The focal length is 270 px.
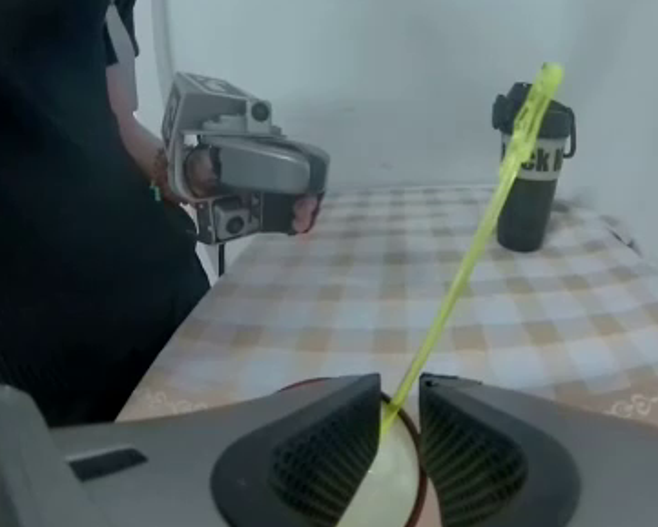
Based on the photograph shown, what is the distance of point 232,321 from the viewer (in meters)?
0.324

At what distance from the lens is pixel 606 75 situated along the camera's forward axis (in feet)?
0.785

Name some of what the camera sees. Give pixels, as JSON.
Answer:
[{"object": "stick", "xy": [471, 252]}]

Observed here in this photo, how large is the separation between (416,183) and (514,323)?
467mm

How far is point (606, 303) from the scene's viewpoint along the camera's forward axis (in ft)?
0.653

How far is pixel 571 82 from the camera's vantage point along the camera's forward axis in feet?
1.112

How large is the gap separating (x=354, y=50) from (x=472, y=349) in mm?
616

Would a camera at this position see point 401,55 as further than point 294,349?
Yes

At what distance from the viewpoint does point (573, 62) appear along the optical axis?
317 millimetres

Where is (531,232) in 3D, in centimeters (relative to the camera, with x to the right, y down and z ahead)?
(26.3, -3.8, 29.5)

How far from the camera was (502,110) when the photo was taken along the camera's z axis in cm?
24.9

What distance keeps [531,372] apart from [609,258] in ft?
0.769

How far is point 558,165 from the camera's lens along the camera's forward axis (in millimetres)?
238

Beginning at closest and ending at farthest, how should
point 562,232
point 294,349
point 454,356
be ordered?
point 454,356 < point 294,349 < point 562,232

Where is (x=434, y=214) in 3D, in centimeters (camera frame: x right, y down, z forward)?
(18.6, -8.8, 45.8)

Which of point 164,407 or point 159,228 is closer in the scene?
point 164,407

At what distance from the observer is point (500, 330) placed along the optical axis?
0.225 metres

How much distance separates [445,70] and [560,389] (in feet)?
2.006
